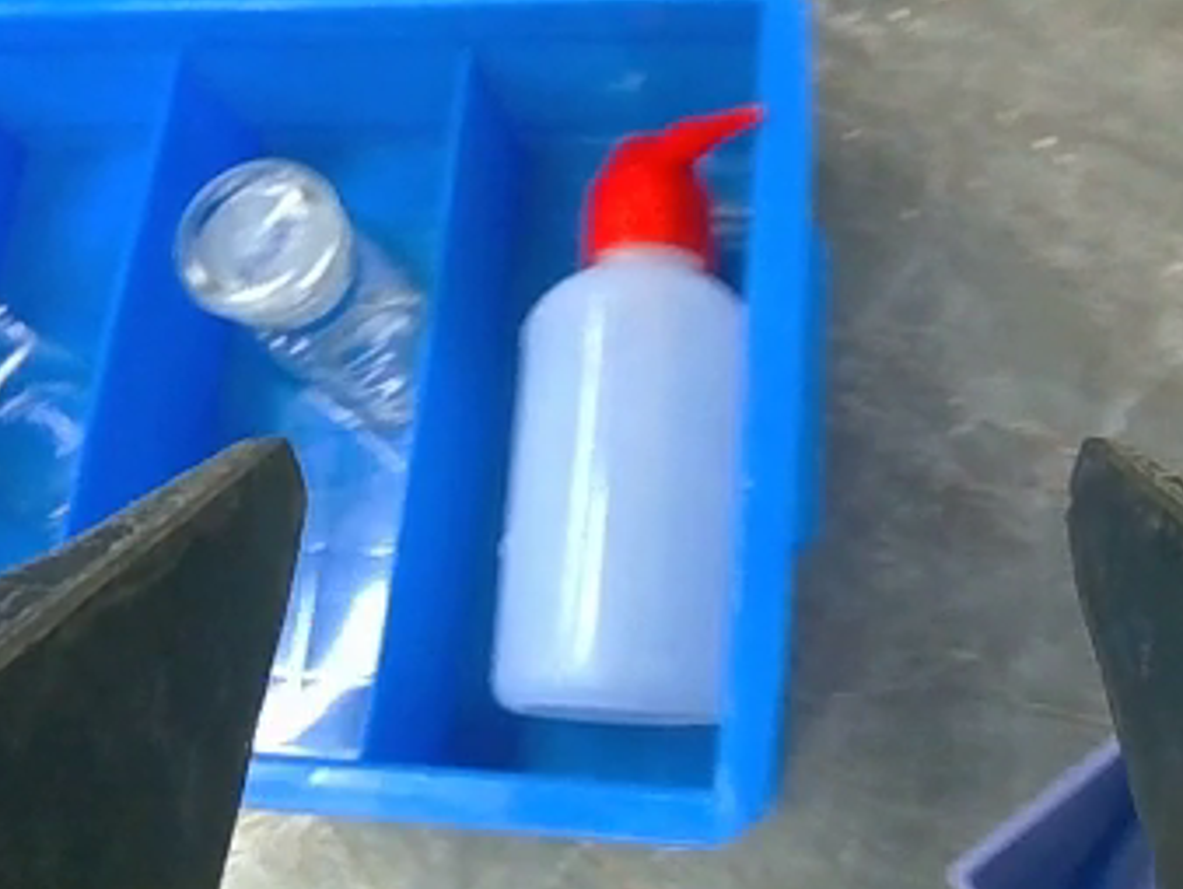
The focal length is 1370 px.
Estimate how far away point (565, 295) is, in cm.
33.9
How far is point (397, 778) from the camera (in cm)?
27.1
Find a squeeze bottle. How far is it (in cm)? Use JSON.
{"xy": [617, 467], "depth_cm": 31.6}
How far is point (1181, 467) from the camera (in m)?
0.356
